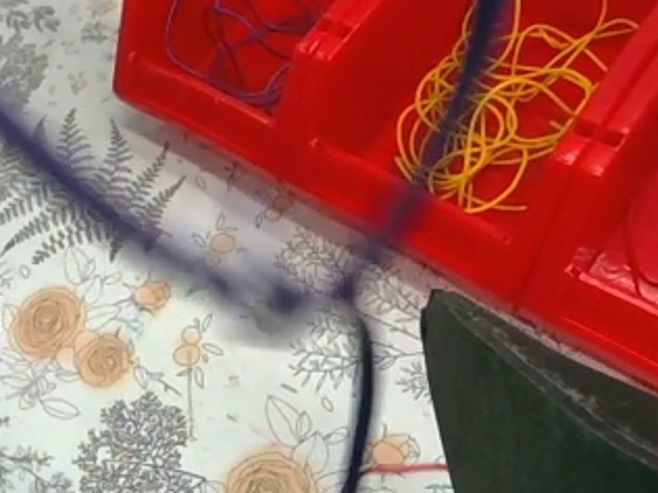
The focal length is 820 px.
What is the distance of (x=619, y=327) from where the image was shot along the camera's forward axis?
0.32m

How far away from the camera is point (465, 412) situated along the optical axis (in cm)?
12.9

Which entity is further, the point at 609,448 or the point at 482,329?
the point at 482,329

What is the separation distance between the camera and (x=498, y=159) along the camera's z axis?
405mm

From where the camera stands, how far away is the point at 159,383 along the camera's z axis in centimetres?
37.9

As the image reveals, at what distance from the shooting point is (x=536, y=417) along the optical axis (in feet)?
0.34

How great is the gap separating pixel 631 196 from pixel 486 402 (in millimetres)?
284

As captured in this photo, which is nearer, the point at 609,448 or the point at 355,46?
the point at 609,448

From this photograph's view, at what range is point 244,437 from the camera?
1.183ft

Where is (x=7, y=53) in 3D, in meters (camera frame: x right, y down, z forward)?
(-0.211, -0.127, 0.511)

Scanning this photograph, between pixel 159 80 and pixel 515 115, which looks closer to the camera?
pixel 515 115

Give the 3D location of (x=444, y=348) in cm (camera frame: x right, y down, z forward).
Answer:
(1.9, 1.7, 14.1)

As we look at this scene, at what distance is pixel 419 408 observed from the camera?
35.6cm

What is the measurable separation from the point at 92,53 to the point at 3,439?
0.804 ft

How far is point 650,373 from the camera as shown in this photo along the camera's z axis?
32.1cm

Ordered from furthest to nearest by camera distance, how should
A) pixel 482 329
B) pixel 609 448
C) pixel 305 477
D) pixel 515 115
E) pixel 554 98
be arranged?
pixel 554 98, pixel 515 115, pixel 305 477, pixel 482 329, pixel 609 448

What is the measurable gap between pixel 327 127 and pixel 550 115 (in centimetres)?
11.6

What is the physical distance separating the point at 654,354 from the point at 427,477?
0.323 feet

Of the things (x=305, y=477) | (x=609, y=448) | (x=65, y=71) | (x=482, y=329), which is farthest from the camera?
(x=65, y=71)

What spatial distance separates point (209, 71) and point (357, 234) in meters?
0.13

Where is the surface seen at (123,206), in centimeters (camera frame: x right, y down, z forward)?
(-11.1, -2.1, 43.2)

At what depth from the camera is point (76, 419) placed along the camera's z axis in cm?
37.6

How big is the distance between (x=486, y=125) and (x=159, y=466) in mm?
221
